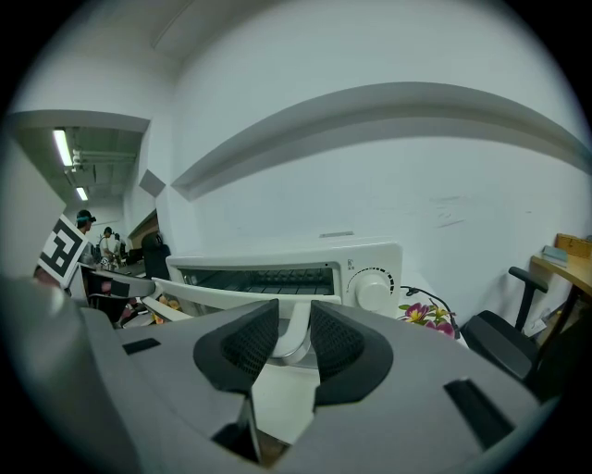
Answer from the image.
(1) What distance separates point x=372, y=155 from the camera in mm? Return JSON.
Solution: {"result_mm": 481}
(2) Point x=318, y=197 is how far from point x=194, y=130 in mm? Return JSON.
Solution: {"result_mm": 889}
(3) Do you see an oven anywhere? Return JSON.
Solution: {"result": true}
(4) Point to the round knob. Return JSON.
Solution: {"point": [373, 289]}
